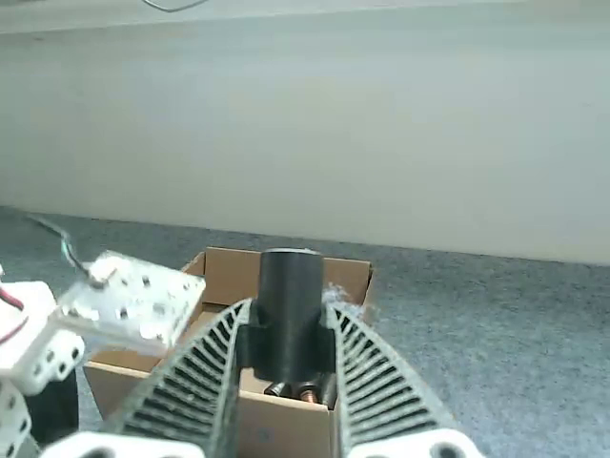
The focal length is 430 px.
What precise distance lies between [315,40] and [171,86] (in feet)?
0.587

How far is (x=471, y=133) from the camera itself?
1.357 feet

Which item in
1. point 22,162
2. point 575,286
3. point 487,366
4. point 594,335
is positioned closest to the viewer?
point 487,366

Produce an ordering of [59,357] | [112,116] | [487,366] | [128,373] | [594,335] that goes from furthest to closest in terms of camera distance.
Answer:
[112,116]
[594,335]
[487,366]
[128,373]
[59,357]

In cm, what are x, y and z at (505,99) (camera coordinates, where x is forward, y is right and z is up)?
(39.3, 17.3, 11.8)

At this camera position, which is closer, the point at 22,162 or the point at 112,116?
the point at 112,116

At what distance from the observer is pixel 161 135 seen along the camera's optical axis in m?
0.520

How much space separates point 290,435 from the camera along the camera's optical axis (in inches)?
9.09

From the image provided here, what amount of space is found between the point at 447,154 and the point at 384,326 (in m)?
0.187

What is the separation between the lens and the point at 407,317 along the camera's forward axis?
36.5 cm

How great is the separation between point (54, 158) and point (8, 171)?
0.100 metres

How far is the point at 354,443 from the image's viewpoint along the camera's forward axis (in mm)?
77

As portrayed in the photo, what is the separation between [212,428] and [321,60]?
1.324 feet

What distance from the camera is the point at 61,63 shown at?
0.521m

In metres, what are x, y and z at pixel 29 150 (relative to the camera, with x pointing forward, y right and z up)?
(0.595, -0.395, 0.110)

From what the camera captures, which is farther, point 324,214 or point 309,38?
point 324,214

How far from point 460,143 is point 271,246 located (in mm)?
233

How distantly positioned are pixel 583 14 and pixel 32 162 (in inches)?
26.35

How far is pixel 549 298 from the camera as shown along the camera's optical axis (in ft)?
1.247

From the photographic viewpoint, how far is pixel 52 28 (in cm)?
48.3

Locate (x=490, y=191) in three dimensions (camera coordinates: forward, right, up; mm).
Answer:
(431, 175, 38)

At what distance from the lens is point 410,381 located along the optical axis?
0.293 ft

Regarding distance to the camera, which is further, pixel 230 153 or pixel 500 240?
pixel 230 153
